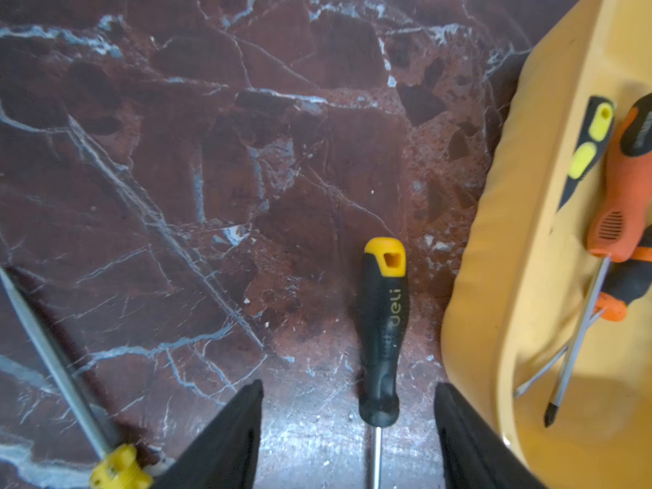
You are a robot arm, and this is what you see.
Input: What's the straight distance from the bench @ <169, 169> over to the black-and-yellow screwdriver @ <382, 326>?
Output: about 128 mm
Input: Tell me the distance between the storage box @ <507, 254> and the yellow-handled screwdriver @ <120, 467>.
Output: about 186 mm
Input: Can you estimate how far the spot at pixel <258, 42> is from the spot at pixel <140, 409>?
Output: about 185 mm
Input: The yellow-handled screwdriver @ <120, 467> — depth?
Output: about 128 mm
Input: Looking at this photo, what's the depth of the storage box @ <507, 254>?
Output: about 106 mm
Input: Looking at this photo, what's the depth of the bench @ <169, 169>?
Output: about 145 mm
